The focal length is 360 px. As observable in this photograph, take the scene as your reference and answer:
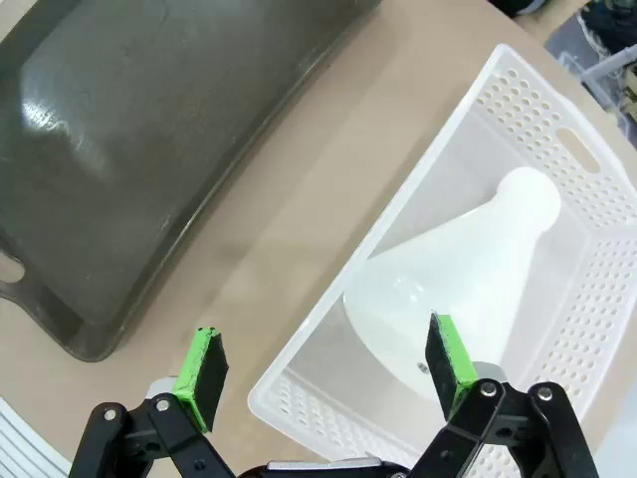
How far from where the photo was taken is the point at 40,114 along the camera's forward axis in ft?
0.748

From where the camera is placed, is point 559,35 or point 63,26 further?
point 559,35

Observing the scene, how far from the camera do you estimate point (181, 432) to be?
78 millimetres

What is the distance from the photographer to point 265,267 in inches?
9.74

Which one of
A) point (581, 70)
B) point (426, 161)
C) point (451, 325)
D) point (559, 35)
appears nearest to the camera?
point (451, 325)

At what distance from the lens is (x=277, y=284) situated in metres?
0.248

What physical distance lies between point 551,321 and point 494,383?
24.7 cm

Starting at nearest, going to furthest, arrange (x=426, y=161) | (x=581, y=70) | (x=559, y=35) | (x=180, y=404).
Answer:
(x=180, y=404) < (x=426, y=161) < (x=581, y=70) < (x=559, y=35)

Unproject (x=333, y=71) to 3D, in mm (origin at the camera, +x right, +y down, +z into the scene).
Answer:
(12, -140, 266)

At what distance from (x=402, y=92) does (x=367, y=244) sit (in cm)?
15.8

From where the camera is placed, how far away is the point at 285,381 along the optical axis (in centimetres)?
22.6

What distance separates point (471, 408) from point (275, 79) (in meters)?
0.255

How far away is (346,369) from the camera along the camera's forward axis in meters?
0.248

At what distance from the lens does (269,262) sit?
248 mm

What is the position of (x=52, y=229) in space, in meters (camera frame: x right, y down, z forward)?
(-0.206, -0.013, 0.225)

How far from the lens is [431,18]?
0.934 feet

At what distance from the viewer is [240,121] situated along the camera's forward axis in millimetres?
250

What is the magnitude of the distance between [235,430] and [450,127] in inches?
9.87

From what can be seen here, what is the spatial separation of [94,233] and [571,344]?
1.265ft

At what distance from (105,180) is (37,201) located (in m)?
0.067

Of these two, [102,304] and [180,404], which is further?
[102,304]

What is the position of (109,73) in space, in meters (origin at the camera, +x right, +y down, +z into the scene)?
(-0.173, -0.143, 0.239)

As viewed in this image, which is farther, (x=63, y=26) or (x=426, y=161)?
(x=63, y=26)
